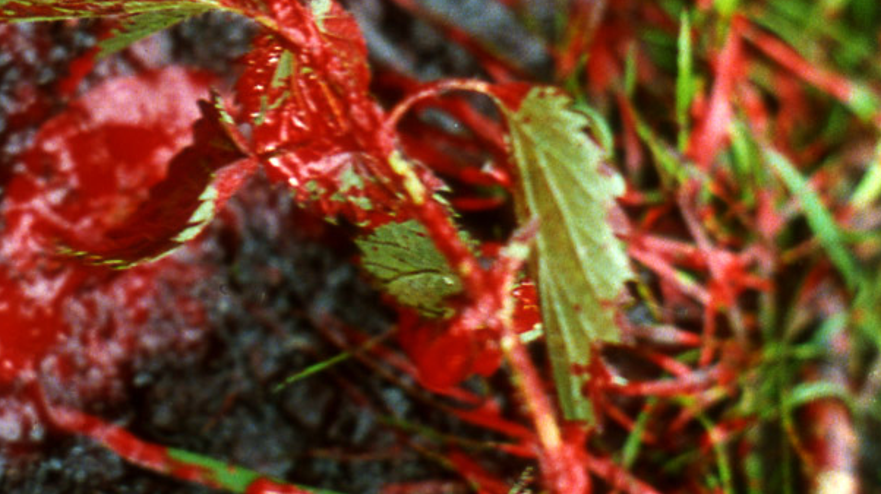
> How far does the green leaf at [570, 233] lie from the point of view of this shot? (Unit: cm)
24.8cm
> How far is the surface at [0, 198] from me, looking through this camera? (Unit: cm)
29.3cm
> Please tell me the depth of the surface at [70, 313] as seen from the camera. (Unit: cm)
29.6cm
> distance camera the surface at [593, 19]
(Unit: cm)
37.0cm
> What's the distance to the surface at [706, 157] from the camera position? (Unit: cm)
35.6cm
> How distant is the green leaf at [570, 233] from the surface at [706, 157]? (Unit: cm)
11.9cm
